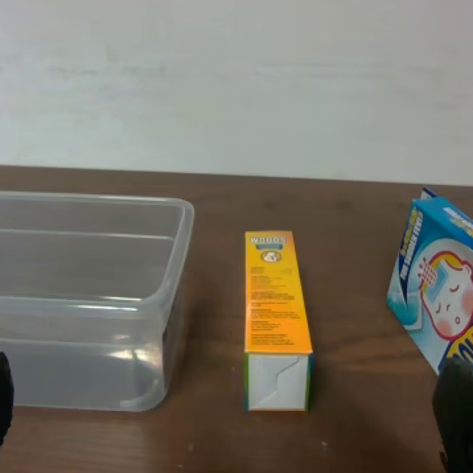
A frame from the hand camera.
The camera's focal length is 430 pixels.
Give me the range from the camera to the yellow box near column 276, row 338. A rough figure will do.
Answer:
26 cm
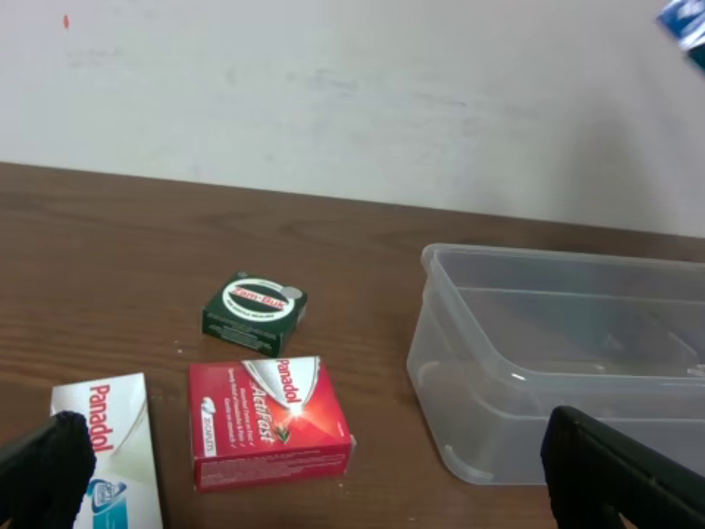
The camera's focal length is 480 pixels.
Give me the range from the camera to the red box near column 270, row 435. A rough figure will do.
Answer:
26 cm
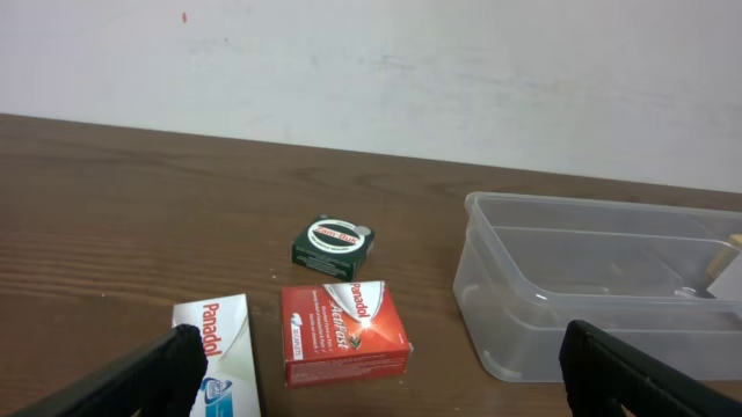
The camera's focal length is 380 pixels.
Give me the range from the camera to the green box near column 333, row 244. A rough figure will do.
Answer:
36 cm
